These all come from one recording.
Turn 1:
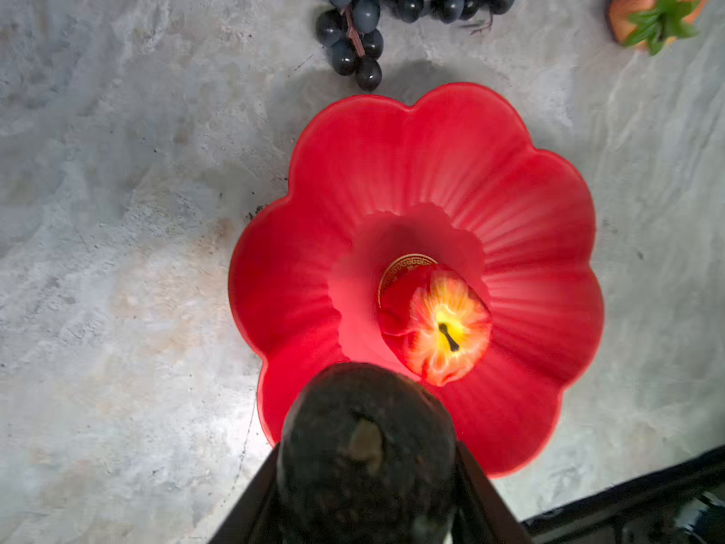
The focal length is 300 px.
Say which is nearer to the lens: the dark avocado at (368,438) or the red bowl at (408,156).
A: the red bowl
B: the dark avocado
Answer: B
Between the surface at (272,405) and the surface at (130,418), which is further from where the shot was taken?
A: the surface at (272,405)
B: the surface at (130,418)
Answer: B
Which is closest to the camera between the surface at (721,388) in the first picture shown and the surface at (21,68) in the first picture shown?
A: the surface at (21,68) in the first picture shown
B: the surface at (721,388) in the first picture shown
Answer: A
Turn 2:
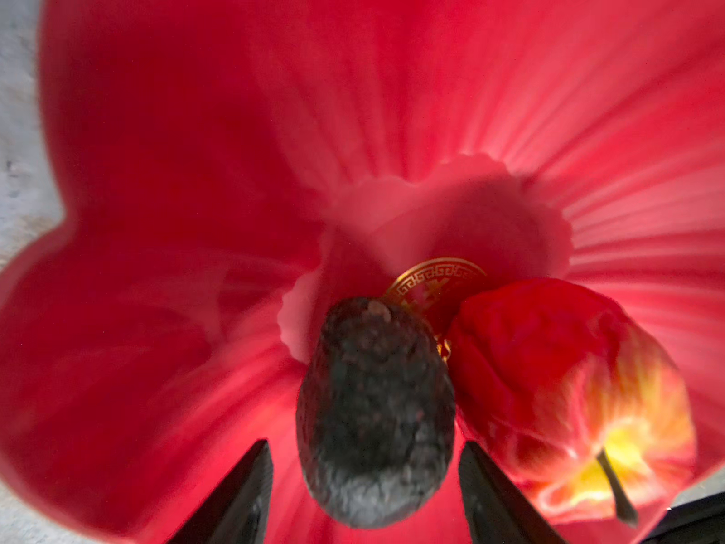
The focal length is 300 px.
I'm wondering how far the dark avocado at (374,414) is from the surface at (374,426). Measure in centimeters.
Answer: 0.3 cm
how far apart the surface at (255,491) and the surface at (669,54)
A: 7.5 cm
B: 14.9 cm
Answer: B
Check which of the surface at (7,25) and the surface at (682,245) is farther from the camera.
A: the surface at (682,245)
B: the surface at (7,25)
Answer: A
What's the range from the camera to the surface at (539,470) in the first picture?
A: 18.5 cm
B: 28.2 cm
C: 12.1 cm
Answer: B
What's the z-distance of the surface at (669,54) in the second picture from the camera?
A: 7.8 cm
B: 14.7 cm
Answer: A
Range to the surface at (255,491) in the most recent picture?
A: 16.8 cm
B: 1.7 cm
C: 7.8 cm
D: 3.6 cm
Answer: C
